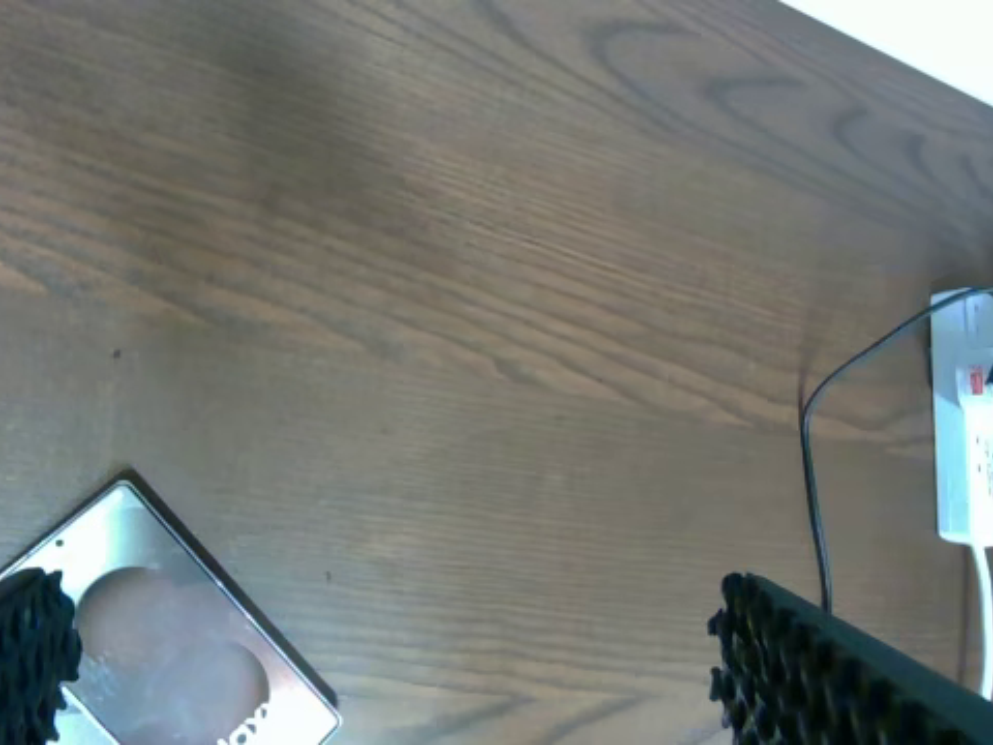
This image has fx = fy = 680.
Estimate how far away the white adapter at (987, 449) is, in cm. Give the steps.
True size ≈ 20.5 cm
Edges: (981, 294), (992, 544)
Size in the image = √((992 - 981)² + (544 - 294)²) = 250 px
Distance = focal length · true size / size in the image = 680 · 20.5 / 250 = 55.8 cm
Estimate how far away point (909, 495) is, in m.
0.536
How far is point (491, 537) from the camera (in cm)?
39.0
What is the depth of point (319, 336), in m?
0.365
